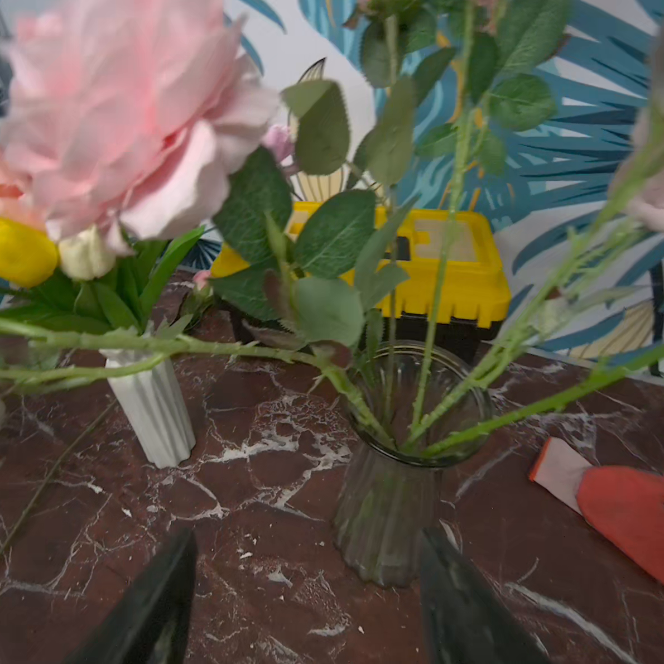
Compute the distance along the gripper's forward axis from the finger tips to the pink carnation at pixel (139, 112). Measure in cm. About 3.3 cm.
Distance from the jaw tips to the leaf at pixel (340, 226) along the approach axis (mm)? About 93 mm.
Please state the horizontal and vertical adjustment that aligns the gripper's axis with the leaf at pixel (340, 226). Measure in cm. Right by 1.4 cm, up by 5.4 cm.
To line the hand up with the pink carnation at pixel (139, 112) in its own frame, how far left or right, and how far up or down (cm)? Left by 3.8 cm, up by 9.1 cm.
